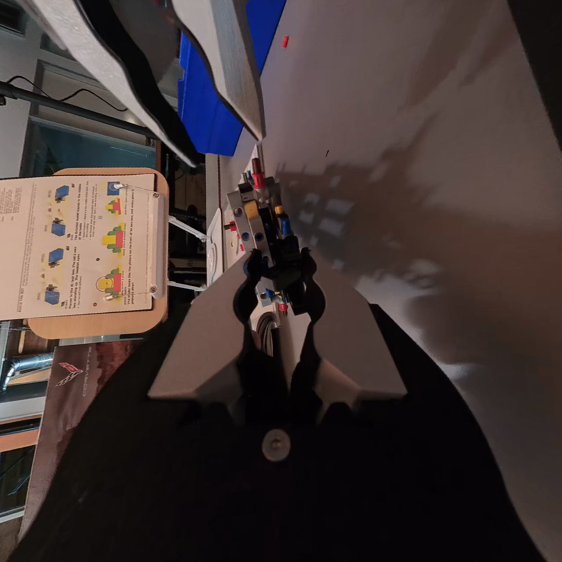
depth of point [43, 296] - 43.2 cm
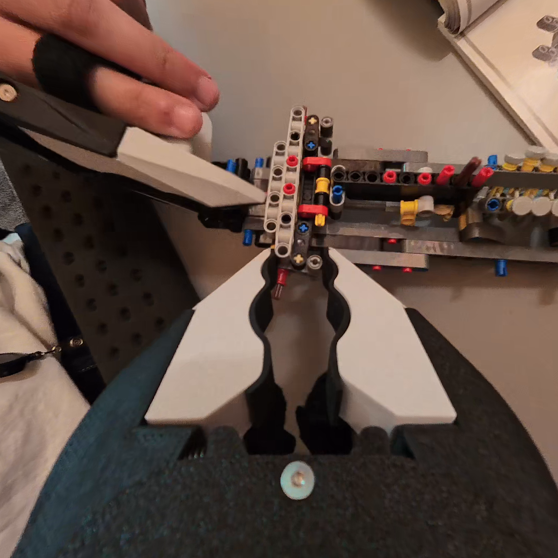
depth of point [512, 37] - 16.2 cm
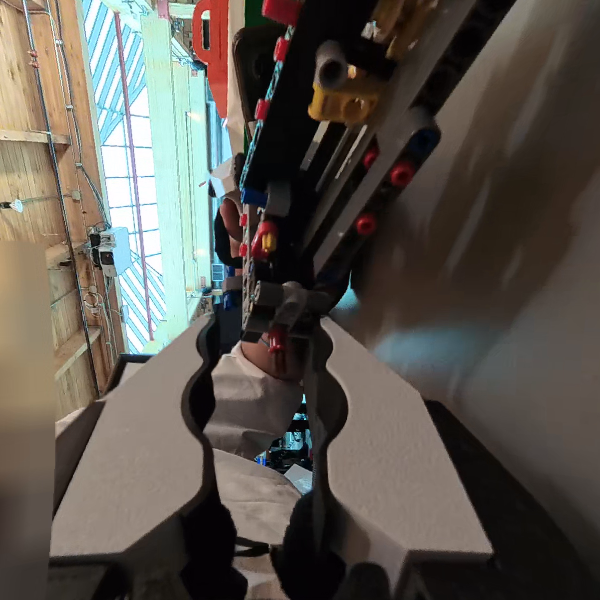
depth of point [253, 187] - 13.9 cm
